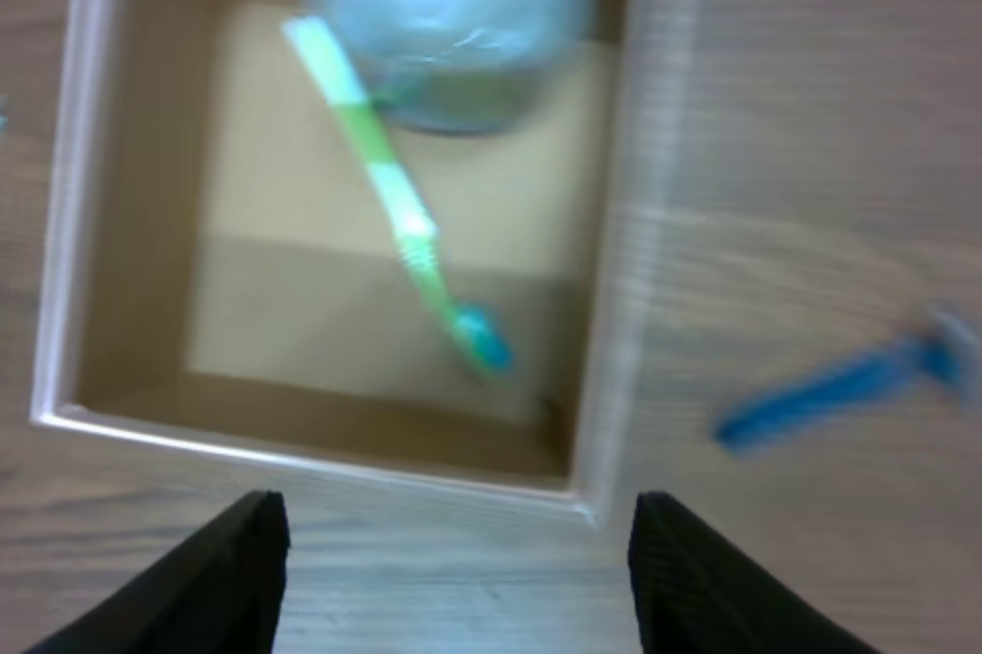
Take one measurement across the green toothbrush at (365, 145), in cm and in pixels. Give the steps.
Actual size ≈ 19.2 cm
Edges: (296, 21), (493, 372)
Apparent size = √((493 − 296)² + (372 − 21)²) = 403 px
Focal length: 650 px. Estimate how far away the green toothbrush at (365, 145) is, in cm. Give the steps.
Depth = focal length × actual size / apparent size = 650 × 19.2 / 403 = 31.0 cm
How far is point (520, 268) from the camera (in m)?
0.30
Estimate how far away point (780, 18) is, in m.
0.29
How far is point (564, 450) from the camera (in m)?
0.25
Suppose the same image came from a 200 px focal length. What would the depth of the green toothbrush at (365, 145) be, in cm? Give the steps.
Depth = focal length × actual size / apparent size = 200 × 19.2 / 403 = 9.5 cm
